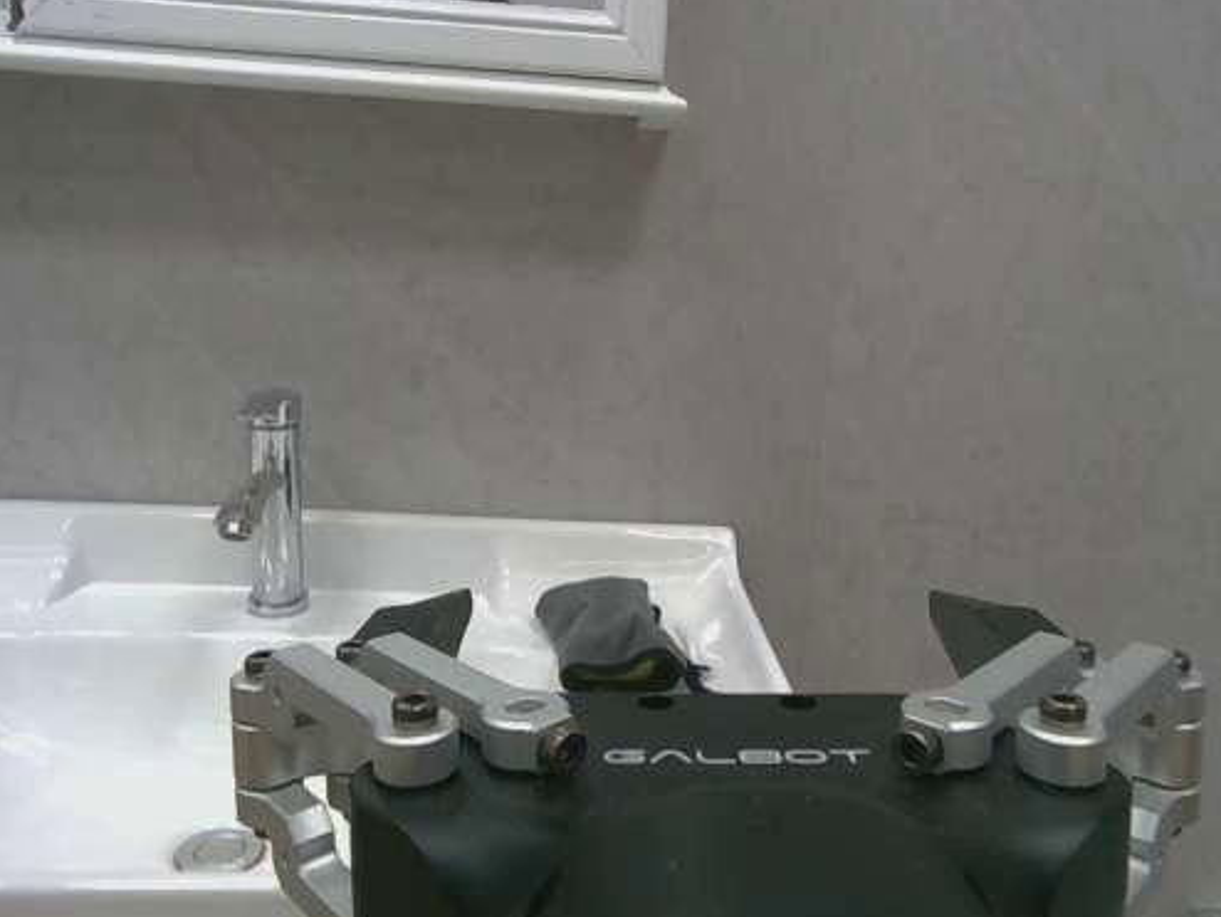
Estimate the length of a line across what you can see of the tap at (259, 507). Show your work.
True size ≈ 18.8 cm
Edge pixels: (255, 394), (264, 614)
Size in the image = √((264 - 255)² + (614 - 394)²) = 220 px
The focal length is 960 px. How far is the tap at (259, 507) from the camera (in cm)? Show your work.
Depth = focal length × true size / size in the image = 960 × 18.8 / 220 = 82.0 cm
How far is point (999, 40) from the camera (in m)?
0.852
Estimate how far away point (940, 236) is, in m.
0.880
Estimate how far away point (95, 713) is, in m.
0.742
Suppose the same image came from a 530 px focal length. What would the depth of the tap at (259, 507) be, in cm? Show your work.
Depth = focal length × true size / size in the image = 530 × 18.8 / 220 = 45.3 cm
